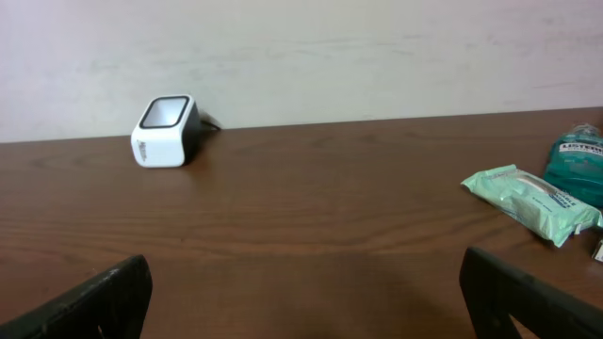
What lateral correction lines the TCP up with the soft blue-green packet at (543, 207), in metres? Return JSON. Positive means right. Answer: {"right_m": 0.246}
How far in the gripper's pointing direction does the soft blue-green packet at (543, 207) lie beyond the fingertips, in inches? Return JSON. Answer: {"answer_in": 7.6}
